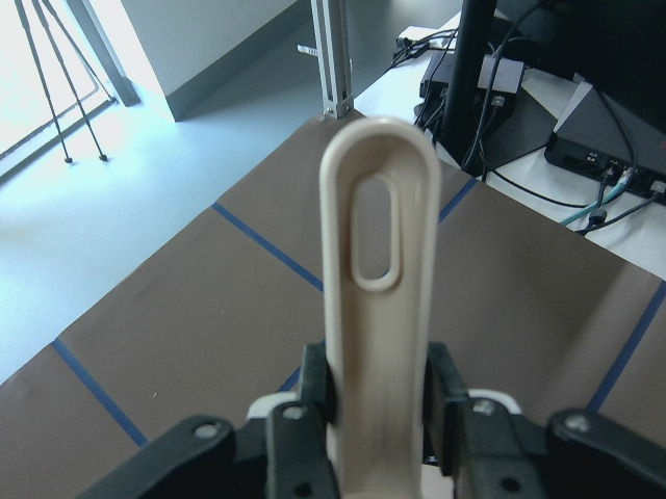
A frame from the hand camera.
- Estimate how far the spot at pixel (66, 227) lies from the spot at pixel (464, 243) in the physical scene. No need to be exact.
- 1540 mm
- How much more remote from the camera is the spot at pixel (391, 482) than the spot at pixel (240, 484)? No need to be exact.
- 68 mm
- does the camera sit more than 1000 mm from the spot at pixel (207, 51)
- yes
